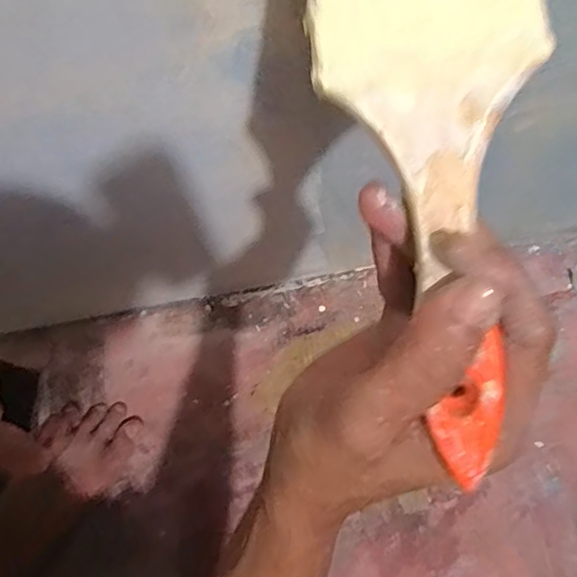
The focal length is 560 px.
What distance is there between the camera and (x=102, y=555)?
58.3 centimetres

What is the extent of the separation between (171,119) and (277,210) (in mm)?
152

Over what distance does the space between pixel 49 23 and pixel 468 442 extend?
23.7 centimetres

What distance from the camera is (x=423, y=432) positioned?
188 millimetres

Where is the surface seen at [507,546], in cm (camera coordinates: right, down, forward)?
(20.3, 22.9, 54.7)

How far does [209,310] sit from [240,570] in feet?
1.29

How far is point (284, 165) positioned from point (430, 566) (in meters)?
0.40

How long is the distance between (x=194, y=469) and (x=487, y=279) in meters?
0.50

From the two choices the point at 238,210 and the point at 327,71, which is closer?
the point at 327,71

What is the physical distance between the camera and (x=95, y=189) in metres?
0.39

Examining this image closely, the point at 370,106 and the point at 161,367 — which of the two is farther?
the point at 161,367

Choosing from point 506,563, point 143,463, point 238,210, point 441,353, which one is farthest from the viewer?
point 143,463

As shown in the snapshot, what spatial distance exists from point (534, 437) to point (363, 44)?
1.683 feet

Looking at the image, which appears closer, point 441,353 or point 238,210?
point 441,353

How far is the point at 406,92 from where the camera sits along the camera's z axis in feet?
0.55

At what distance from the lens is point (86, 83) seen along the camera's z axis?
0.28 metres

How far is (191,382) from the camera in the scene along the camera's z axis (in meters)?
0.63

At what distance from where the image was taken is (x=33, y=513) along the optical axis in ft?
1.86

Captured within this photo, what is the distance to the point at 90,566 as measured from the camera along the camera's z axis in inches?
22.86

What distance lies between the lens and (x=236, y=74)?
0.946 feet

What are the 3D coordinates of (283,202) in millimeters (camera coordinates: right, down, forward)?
(-3, -71, 446)

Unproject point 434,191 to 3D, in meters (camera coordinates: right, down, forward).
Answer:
(0.046, -0.031, 0.169)

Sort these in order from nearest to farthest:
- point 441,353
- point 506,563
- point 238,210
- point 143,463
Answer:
point 441,353 < point 238,210 < point 506,563 < point 143,463
